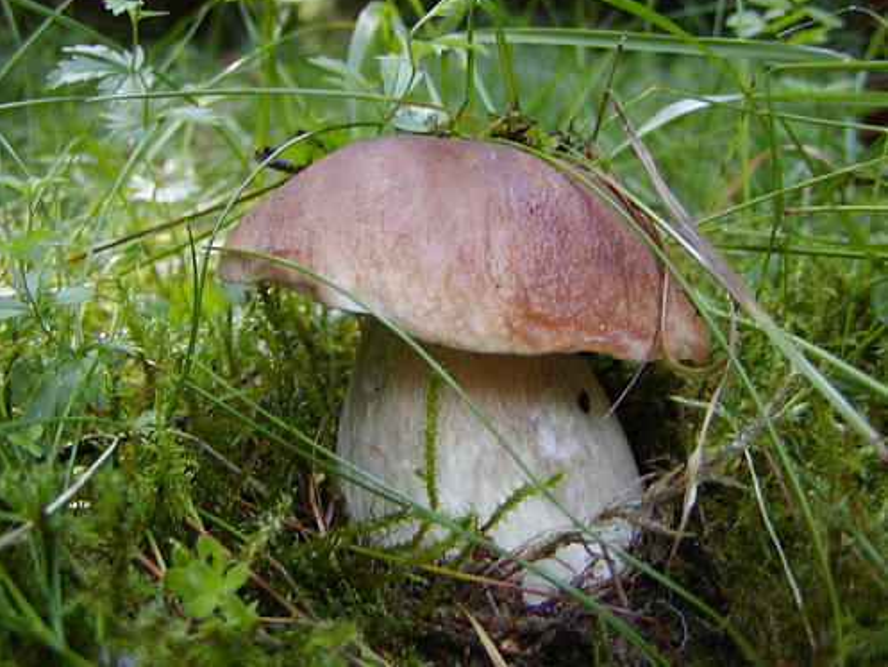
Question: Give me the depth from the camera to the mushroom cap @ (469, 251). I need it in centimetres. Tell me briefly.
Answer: 21.2 centimeters, roughly.

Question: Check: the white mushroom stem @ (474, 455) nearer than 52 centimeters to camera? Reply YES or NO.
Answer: YES

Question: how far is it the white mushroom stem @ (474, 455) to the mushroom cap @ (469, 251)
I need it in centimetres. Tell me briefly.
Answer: 5.9 centimeters or so.

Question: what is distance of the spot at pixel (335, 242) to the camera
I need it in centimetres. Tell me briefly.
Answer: Its depth is about 21.6 centimeters.

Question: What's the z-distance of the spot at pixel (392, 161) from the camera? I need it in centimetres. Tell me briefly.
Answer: I'd estimate 22.8 centimeters.

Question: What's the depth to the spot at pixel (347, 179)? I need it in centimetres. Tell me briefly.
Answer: About 22.6 centimeters.

